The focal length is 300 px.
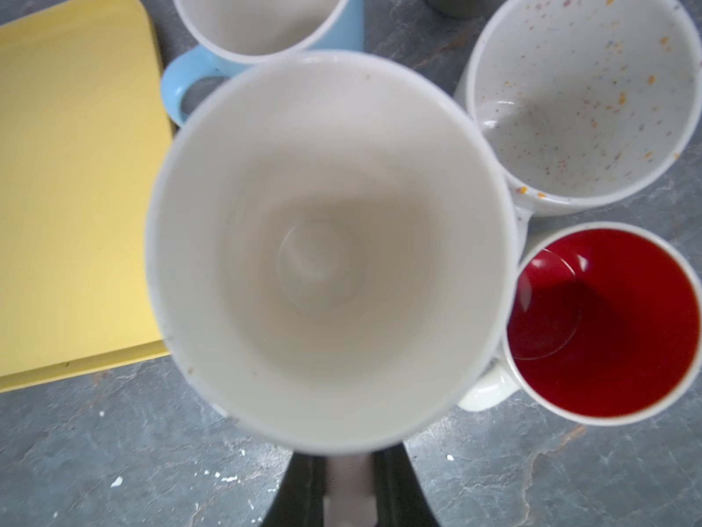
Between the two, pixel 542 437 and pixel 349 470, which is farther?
pixel 542 437

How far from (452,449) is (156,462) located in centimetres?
23.5

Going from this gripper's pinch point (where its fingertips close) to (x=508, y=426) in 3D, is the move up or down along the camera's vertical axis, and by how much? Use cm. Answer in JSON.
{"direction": "down", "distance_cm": 5.9}

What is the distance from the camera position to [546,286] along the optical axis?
202 mm

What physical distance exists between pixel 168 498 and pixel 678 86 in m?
0.390

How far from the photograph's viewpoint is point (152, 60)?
23.2cm

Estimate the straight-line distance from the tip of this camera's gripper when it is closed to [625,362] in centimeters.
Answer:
15.3

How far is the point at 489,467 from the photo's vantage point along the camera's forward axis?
21.3 cm

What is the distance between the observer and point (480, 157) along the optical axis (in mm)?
67

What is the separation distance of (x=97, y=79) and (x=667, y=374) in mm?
409

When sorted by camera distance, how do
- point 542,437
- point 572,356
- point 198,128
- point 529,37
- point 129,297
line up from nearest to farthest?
point 198,128
point 529,37
point 572,356
point 542,437
point 129,297

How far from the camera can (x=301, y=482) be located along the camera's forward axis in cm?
6.4

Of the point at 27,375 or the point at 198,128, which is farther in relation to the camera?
the point at 27,375

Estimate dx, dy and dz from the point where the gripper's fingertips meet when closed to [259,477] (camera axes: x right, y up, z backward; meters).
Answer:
(-0.070, -0.107, -0.136)

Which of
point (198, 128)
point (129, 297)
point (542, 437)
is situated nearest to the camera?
point (198, 128)

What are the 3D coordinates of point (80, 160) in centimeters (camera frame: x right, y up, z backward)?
(-22.4, 8.0, -24.1)

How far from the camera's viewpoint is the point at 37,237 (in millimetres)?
246

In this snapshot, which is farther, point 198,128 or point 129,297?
point 129,297

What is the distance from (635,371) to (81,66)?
1.387ft

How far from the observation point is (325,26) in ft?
0.385

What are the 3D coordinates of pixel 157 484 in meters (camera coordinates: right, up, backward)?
(-0.158, -0.168, -0.240)

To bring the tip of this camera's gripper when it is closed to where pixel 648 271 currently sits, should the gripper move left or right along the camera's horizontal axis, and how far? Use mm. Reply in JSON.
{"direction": "right", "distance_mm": 141}

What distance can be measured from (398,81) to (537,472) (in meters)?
0.258

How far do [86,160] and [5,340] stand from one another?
162mm

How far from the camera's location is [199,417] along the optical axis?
0.236 meters

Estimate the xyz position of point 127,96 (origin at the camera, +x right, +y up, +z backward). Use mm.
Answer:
(-180, 126, -236)

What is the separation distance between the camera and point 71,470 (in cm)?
24.8
